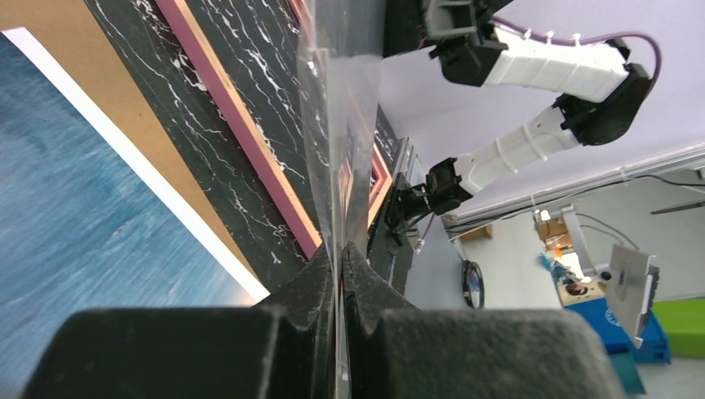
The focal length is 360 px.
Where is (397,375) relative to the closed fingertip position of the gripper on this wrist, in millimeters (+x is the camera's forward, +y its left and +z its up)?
(-118, -7, 3)

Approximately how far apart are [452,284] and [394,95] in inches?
20.08

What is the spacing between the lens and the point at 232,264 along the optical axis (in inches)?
12.66

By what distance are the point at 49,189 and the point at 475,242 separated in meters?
3.888

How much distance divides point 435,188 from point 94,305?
587 mm

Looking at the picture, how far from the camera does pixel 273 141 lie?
0.444 metres

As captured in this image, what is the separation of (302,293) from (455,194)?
62.5 centimetres

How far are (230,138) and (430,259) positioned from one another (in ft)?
1.931

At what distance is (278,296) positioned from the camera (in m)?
0.089

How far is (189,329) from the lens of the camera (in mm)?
32

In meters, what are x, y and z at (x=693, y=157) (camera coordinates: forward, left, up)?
(0.800, -0.784, 0.103)

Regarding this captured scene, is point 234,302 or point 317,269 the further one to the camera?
point 234,302

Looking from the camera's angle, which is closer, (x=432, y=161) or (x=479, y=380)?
(x=479, y=380)

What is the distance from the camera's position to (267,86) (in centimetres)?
47.0

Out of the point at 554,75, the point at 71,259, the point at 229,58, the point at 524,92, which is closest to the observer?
the point at 71,259

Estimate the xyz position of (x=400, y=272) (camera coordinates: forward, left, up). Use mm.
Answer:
(658, -100, -126)

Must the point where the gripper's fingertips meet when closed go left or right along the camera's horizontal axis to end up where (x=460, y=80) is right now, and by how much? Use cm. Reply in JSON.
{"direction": "right", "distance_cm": 14.6}

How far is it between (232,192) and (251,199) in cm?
2.6

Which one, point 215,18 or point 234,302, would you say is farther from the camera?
point 215,18

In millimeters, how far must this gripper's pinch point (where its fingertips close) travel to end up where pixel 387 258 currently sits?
488

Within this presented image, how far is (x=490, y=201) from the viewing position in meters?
1.005

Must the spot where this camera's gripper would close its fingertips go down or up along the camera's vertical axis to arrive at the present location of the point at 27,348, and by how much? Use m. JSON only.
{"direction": "down", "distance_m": 0.059}

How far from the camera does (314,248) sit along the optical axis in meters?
0.419

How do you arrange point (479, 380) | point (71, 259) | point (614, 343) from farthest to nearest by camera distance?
point (614, 343), point (71, 259), point (479, 380)

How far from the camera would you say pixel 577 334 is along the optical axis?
32 millimetres

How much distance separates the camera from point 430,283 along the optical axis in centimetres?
78.0

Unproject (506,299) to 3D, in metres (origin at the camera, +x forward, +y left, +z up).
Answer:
(2.984, -1.344, -0.804)
